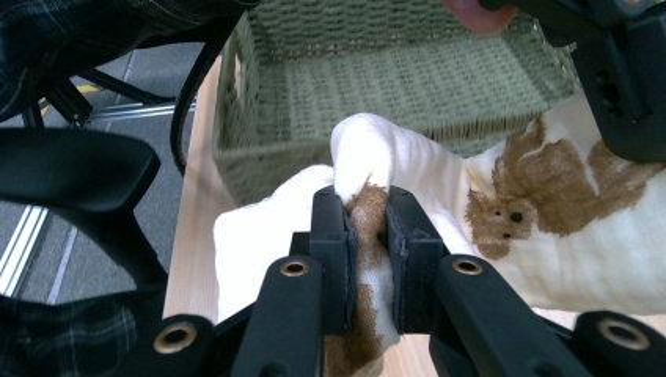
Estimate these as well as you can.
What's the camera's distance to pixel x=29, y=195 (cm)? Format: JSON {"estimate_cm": 32.0}
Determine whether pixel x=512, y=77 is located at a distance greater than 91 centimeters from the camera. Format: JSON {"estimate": false}
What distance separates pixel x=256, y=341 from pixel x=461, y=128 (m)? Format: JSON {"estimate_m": 0.236}
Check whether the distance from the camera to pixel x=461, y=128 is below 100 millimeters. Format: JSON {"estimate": false}
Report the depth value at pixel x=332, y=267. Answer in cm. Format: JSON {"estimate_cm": 7.3}
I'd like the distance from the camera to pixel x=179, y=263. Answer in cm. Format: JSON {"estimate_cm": 31.0}
